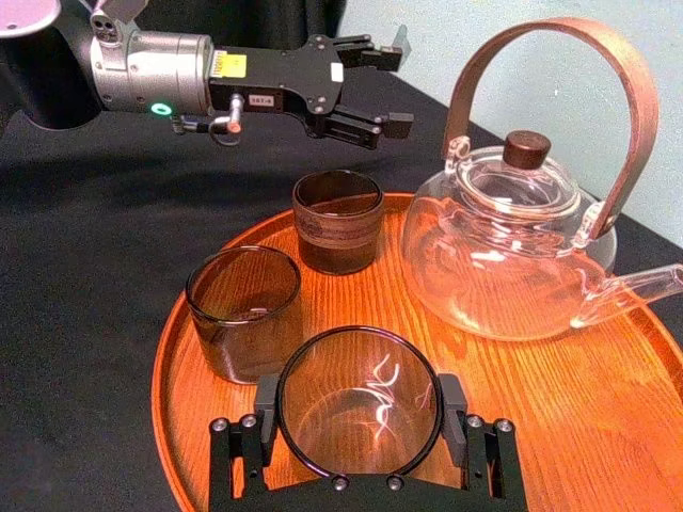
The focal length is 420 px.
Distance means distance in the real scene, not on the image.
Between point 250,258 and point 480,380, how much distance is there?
16.6cm

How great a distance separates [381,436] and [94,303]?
0.24 metres

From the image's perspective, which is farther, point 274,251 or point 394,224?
point 394,224

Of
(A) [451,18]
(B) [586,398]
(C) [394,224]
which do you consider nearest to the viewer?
(B) [586,398]

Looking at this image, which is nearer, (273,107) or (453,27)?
(273,107)

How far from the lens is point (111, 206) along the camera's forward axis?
41.9 cm

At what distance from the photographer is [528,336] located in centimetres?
27.2

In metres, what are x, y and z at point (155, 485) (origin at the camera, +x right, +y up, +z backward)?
(-0.098, -0.116, -0.216)

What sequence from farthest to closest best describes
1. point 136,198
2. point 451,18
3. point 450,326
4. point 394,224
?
point 451,18 → point 136,198 → point 394,224 → point 450,326

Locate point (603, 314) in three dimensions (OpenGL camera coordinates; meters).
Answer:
(0.159, -0.032, -0.255)

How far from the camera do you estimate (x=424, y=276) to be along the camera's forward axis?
28.8cm

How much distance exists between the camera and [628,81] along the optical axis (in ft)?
0.64

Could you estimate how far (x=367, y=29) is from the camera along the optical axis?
83.5 centimetres

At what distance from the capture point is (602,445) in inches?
9.14

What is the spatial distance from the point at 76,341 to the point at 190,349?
8.4 centimetres

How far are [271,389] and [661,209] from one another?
41.7cm

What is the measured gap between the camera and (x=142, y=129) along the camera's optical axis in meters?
0.56

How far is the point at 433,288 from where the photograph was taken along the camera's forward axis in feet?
0.93

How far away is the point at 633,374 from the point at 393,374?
17.9 centimetres

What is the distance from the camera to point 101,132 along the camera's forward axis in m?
0.56

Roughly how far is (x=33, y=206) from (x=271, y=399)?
15.58 inches

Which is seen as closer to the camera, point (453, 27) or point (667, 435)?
point (667, 435)

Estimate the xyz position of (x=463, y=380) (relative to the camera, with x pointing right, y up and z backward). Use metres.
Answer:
(0.075, -0.074, -0.264)
